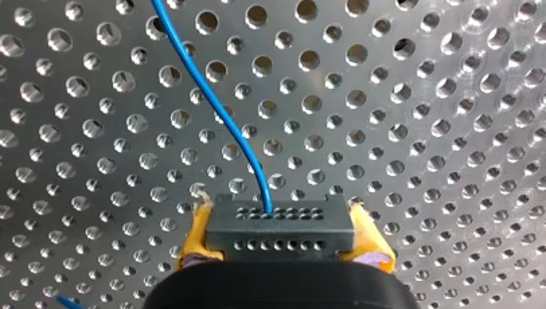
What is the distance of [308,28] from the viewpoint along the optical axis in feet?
0.548

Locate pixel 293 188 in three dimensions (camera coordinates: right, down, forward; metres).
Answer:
(0.011, 0.018, 0.207)

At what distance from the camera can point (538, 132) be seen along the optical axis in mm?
201

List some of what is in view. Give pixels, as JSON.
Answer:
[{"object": "blue cable", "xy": [209, 93]}, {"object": "dark grey connector", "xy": [279, 227]}]

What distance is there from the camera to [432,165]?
0.207m

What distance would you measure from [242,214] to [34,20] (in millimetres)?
118

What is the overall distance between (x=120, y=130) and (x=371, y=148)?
11.9cm

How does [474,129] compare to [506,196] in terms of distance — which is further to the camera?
[506,196]

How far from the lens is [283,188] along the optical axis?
207mm

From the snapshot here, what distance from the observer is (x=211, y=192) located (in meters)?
0.207

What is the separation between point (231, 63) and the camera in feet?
0.567

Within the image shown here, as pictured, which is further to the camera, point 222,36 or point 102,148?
point 102,148

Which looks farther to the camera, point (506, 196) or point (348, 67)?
point (506, 196)

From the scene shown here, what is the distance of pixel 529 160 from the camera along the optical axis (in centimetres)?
20.6

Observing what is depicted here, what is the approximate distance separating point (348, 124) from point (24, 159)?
153mm

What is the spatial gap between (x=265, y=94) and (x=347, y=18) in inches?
1.83

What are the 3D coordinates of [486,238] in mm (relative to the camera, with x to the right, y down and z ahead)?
(122, 48, 232)

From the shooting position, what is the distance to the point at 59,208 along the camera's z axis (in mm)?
207
